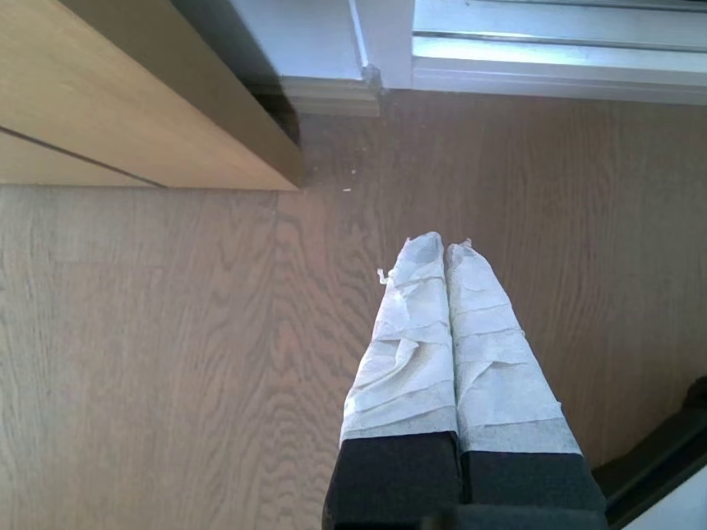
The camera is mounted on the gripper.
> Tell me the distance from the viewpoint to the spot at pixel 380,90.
About 0.601 m
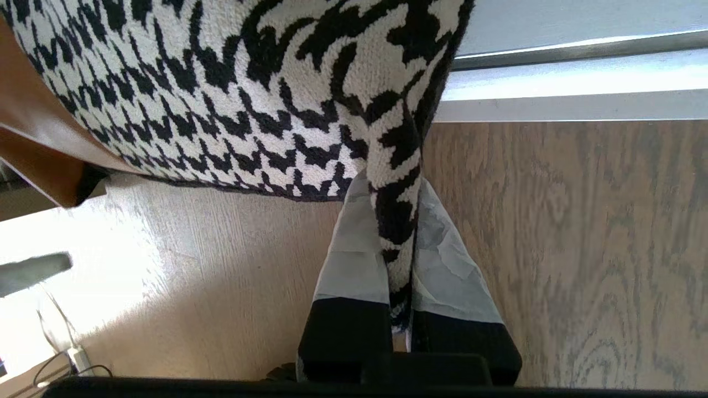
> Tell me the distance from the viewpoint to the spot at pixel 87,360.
About 1.274 m
